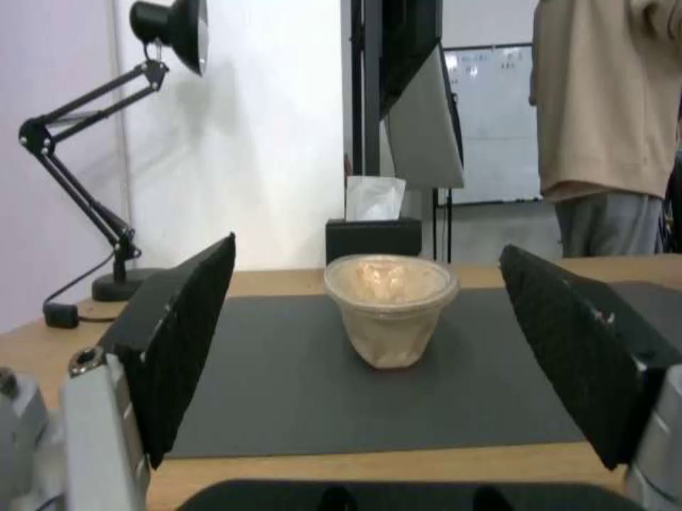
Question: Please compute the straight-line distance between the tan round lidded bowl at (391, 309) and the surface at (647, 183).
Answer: ~1122 mm.

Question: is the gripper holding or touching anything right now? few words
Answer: Nothing, jaws are open

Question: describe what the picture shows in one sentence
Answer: Two black gripper fingers are spread open in front of a tan plastic tub on a dark grey mat, with a black desk lamp, a tissue box and a person in a beige top behind.

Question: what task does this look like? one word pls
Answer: Grasping

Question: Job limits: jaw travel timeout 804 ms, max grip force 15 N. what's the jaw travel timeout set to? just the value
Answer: 804 ms

